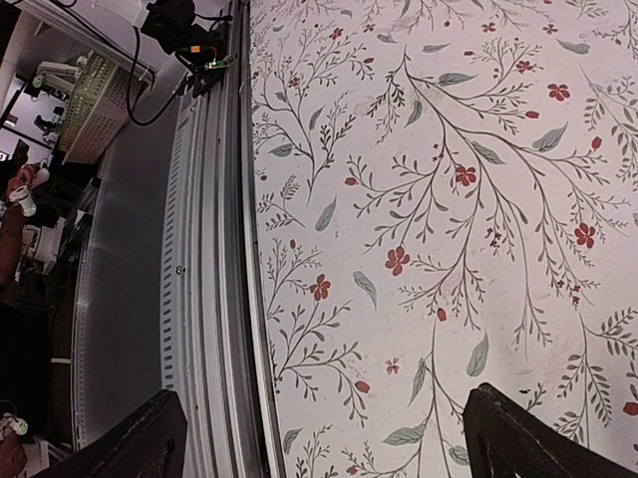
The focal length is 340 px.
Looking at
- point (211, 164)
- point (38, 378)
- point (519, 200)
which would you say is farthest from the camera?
point (38, 378)

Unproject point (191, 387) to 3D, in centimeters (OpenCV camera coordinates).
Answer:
(-12.8, 15.2, 30.0)

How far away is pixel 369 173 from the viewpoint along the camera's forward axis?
257mm

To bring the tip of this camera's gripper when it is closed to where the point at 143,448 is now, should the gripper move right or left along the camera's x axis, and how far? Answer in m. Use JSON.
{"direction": "left", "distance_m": 0.047}

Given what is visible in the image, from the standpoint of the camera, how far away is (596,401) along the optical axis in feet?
0.405

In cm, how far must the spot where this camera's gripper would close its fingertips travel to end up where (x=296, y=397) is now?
15.7

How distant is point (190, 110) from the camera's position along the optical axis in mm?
497

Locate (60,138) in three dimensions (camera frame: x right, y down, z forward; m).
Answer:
(-0.744, -0.279, 0.748)

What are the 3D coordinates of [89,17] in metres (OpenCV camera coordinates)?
(-0.549, -0.519, 0.559)

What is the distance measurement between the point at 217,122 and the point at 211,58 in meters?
0.170

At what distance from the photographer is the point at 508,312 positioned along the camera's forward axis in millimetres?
170

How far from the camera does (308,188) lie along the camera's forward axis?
0.291m

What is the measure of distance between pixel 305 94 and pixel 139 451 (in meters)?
0.340

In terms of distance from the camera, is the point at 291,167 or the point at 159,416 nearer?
the point at 159,416

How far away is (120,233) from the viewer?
20.99 inches

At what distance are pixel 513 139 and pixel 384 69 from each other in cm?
14.3

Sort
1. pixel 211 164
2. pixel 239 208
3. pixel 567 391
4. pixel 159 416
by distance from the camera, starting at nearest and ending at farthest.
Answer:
pixel 159 416
pixel 567 391
pixel 239 208
pixel 211 164

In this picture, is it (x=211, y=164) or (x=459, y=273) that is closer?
(x=459, y=273)

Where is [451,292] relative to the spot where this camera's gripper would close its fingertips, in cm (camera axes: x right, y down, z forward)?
(7.8, -1.8, 10.1)

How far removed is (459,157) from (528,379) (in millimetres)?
149

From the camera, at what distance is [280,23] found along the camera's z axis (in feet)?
1.415

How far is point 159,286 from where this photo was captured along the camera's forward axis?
1.280 ft

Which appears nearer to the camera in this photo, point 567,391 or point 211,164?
point 567,391

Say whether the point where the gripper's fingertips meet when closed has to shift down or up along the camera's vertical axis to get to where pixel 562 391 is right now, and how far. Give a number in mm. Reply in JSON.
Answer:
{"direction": "down", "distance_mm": 31}

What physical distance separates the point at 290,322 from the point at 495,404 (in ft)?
0.648

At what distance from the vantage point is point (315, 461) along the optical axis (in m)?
0.208

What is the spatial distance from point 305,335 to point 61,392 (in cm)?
81.5
